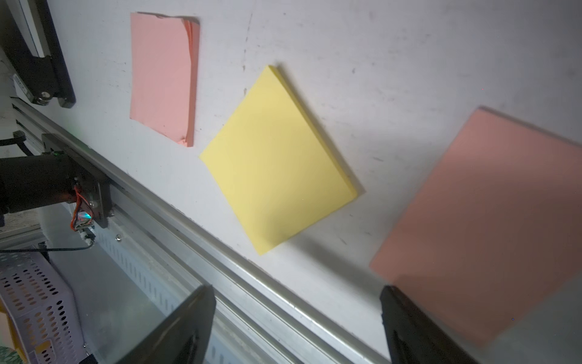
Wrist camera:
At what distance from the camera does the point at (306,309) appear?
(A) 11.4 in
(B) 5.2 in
(B)
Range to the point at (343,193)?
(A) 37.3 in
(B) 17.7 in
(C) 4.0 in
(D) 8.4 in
(C)
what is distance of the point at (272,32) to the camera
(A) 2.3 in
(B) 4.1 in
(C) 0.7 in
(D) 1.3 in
(B)
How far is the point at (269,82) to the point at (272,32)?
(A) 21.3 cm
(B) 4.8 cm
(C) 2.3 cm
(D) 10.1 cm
(C)
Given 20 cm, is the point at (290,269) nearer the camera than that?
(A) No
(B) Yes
(B)
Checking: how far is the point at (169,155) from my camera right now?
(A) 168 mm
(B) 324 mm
(A)
